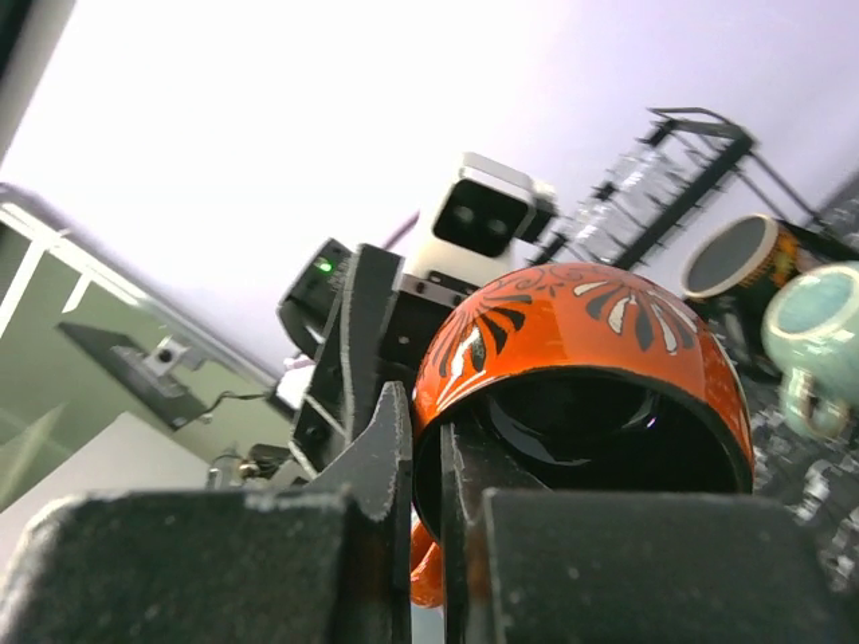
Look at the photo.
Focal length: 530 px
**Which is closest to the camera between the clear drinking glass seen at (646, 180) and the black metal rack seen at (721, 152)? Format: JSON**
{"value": "black metal rack"}

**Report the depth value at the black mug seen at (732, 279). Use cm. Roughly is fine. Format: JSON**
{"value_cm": 47}

